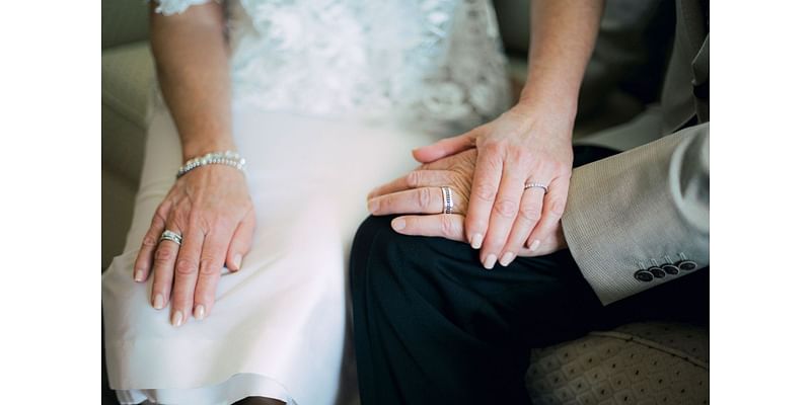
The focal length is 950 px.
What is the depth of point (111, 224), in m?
1.35
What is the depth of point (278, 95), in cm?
104.9
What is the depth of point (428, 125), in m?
1.06
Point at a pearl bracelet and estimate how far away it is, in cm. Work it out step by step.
Pixel: (214, 160)
Opposite edges: (180, 166), (243, 158)
Size in the image = sqrt((243 - 180)^2 + (166 - 158)^2) = 64 px
Actual size ≈ 6.3 cm
Depth = focal length * actual size / size in the image = 950 * 6.3 / 64 = 93.5 cm
